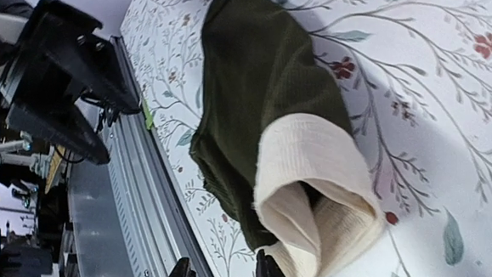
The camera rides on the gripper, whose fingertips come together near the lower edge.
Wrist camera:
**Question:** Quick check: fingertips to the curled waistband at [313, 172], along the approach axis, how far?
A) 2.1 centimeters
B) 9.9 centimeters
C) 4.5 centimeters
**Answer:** A

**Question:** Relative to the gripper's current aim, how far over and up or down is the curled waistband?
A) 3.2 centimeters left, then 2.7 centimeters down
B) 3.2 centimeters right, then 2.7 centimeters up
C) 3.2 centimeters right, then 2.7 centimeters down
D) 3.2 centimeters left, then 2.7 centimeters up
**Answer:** B

